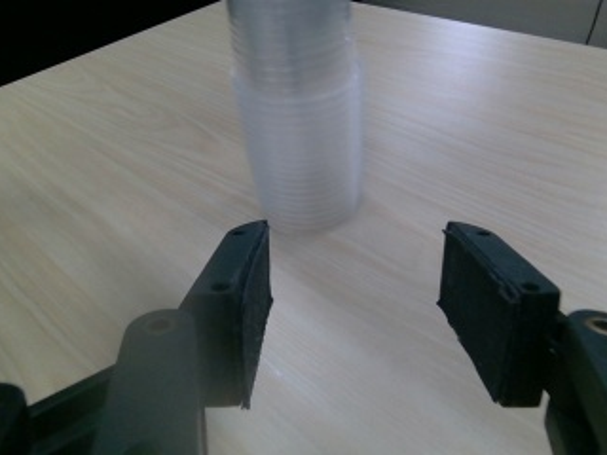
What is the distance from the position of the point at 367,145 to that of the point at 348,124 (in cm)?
10.6

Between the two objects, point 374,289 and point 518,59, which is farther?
point 518,59

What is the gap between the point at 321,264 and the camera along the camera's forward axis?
0.794 feet

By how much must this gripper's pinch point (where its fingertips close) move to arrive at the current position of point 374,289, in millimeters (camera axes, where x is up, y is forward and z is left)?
(-27, 114, -25)

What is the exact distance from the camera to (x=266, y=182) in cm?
24.3

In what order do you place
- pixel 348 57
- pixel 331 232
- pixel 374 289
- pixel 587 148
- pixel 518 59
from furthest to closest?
pixel 518 59 > pixel 587 148 > pixel 331 232 > pixel 374 289 > pixel 348 57

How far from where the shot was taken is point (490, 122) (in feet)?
1.077

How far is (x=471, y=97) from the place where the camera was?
0.357 m

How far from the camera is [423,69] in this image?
1.323 ft

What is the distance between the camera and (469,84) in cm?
37.6

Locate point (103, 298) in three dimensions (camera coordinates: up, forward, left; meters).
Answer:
(-0.041, 0.240, 0.114)

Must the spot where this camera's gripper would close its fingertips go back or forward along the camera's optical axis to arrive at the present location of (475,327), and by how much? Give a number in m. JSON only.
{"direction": "back", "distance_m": 0.028}

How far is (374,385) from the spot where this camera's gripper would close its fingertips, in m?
0.103

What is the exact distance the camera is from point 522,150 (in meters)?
0.300

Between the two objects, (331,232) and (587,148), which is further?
(587,148)

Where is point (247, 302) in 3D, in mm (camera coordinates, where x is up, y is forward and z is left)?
(-14, 78, 10)

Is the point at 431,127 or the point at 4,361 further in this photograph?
the point at 431,127

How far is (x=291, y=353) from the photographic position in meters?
0.204

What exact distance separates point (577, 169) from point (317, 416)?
0.797 feet

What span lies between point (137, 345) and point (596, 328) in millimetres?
72

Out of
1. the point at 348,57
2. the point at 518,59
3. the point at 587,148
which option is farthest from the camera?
the point at 518,59

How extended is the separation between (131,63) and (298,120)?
360mm

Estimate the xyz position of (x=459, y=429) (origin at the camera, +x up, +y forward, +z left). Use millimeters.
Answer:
(-86, 171, -66)

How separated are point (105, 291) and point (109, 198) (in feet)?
0.291

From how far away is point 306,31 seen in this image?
180 mm

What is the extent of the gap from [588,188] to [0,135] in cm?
48.3

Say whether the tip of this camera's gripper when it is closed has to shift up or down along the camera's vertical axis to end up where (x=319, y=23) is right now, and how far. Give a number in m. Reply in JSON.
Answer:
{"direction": "up", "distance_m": 0.097}
